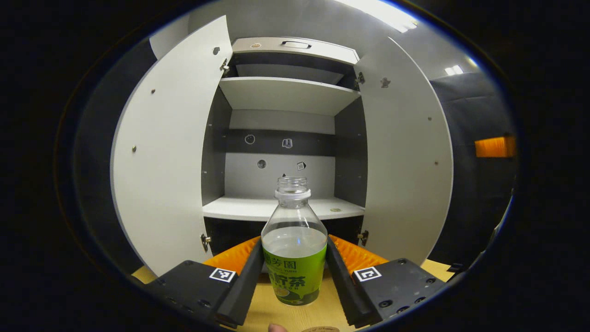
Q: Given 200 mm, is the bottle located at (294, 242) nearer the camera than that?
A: Yep
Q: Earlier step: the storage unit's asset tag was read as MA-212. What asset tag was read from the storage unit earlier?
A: The asset tag was read as MA-212.
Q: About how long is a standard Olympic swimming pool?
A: 50 metres
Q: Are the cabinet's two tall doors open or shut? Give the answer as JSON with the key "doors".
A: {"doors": "open"}
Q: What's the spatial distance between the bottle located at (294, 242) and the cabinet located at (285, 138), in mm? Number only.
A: 559
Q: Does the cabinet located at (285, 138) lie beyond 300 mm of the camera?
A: Yep
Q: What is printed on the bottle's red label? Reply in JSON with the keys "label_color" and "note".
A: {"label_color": "green", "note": "The label is green, not red, and it has Chinese characters printed on it."}
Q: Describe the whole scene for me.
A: A wide, round fisheye view shows a gripper with dark jaws on either side of a clear plastic drink bottle. Behind it stands a pale cabinet with a dark interior and shelves, its doors swung wide. Bright ceiling lights show at the top, and the corners of the picture are black.
